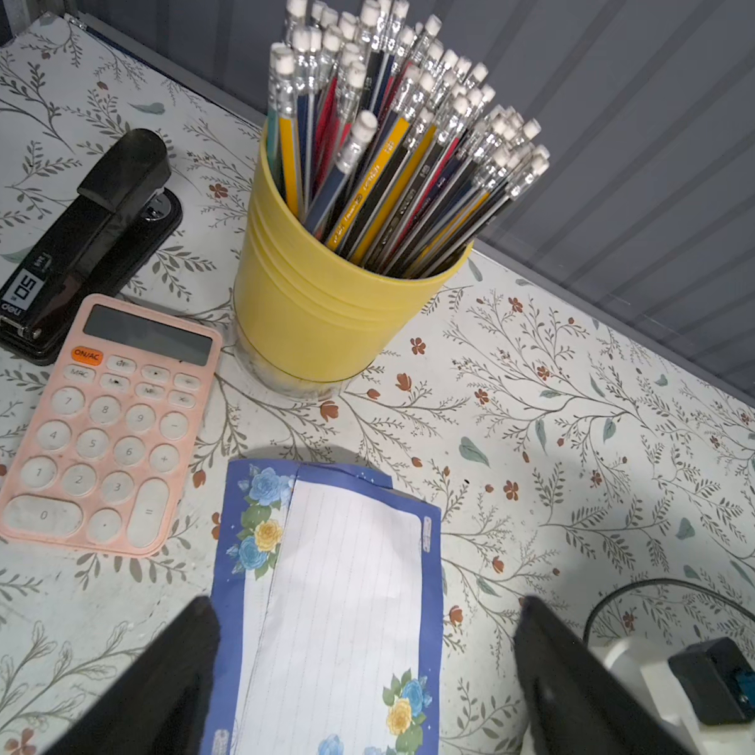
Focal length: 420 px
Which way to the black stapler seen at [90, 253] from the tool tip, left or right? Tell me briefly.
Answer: Left, as far as I can tell.
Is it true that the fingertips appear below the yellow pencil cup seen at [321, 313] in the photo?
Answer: Yes.
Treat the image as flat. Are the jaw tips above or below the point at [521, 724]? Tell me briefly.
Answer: In the image, the jaw tips are above the point at [521, 724].
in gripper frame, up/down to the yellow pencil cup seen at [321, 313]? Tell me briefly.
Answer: Just 2.1 centimeters up.
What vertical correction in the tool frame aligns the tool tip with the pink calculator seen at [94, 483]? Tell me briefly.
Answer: Move the gripper 6.8 centimeters down.
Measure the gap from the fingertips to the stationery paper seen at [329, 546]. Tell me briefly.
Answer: Looks like 18.8 centimeters.
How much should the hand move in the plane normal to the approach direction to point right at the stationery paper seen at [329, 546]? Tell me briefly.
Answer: You'd move 2.3 centimeters left and 12.8 centimeters down.
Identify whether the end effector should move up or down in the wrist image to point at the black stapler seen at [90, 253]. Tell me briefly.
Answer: Direction: up.
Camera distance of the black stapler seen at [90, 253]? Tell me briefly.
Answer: Estimated at 25.4 centimeters.
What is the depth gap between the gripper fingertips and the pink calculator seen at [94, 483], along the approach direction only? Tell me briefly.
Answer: Approximately 12.3 centimeters.
